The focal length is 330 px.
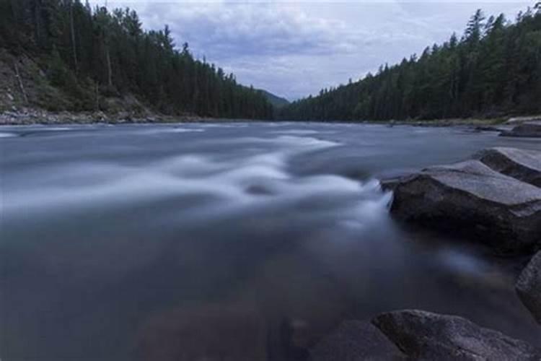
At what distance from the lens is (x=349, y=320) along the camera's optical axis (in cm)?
351

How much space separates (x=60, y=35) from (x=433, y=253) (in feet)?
211

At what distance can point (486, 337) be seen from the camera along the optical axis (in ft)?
9.55

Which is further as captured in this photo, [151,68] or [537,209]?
[151,68]

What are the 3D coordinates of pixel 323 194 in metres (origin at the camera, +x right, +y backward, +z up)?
(1.37, -8.59, -0.36)

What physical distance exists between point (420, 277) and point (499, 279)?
0.94 m

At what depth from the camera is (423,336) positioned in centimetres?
299

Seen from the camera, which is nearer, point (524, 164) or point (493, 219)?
point (493, 219)

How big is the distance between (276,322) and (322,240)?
7.81 feet

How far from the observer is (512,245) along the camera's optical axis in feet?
15.5

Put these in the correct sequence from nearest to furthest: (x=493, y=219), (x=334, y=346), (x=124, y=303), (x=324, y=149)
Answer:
(x=334, y=346) < (x=124, y=303) < (x=493, y=219) < (x=324, y=149)

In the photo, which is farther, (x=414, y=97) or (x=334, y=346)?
(x=414, y=97)

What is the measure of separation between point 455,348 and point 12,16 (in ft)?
211

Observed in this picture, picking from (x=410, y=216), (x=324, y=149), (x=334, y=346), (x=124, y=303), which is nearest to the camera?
(x=334, y=346)

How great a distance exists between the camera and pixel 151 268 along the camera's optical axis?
15.4 feet

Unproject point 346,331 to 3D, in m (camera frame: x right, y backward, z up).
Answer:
(0.76, -3.33, -1.51)

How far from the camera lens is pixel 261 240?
5.77 m

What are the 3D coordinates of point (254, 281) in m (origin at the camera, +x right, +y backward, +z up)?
(-0.21, -4.46, -1.35)

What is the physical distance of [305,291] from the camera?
4.19m

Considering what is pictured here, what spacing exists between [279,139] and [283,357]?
2146cm

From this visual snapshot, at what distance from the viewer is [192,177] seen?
10.8m

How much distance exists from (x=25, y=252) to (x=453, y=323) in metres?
5.67

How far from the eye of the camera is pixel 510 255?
473cm
